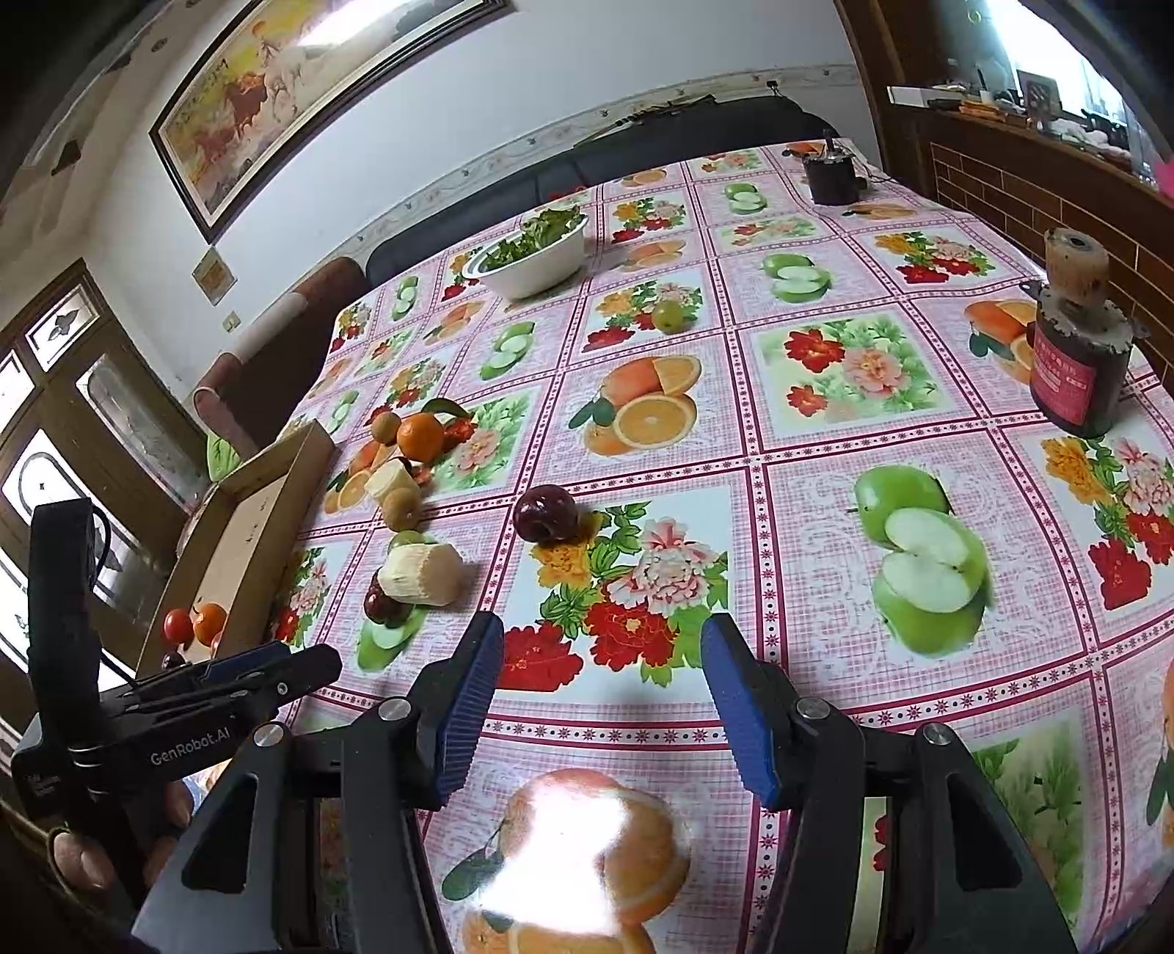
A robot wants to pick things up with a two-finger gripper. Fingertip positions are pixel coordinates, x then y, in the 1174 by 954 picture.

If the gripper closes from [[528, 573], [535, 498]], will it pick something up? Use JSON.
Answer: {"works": true}

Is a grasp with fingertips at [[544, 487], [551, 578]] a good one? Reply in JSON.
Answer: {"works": true}

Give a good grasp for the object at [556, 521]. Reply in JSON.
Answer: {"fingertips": [[508, 530], [602, 517]]}

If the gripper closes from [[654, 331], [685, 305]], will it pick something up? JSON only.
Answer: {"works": true}

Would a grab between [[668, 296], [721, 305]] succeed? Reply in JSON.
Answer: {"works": false, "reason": "misses"}

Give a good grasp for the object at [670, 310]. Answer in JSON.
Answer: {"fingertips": [[646, 316], [692, 323]]}

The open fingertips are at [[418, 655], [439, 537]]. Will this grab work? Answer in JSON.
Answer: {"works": true}

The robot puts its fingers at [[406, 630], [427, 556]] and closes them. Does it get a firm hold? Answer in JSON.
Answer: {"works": true}

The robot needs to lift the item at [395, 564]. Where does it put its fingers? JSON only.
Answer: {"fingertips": [[365, 620], [476, 554]]}

